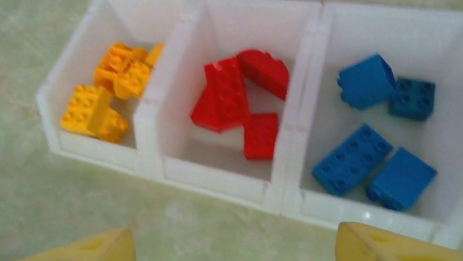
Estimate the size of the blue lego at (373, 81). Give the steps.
Actual span ≈ 5.2 cm
Opposite edges: (341, 97), (392, 72)
Span in the image = √((392 − 341)² + (97 − 72)²) = 57 px
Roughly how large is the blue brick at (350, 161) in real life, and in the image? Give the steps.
Actual span ≈ 6.6 cm
Opposite edges: (323, 186), (380, 136)
Span in the image = √((380 − 323)² + (186 − 136)²) = 76 px
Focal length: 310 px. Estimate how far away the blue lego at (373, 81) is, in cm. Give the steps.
Depth = focal length × actual span ÷ span in the image = 310 × 5.2 ÷ 57 = 28.3 cm
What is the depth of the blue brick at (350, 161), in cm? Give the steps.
Depth = focal length × actual span ÷ span in the image = 310 × 6.6 ÷ 76 = 26.9 cm
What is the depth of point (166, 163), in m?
0.273
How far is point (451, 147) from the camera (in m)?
0.224
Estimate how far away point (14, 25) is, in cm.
47.5
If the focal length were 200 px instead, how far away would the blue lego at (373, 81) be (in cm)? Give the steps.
Depth = focal length × actual span ÷ span in the image = 200 × 5.2 ÷ 57 = 18.2 cm
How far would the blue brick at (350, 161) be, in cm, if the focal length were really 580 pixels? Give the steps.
Depth = focal length × actual span ÷ span in the image = 580 × 6.6 ÷ 76 = 50.4 cm
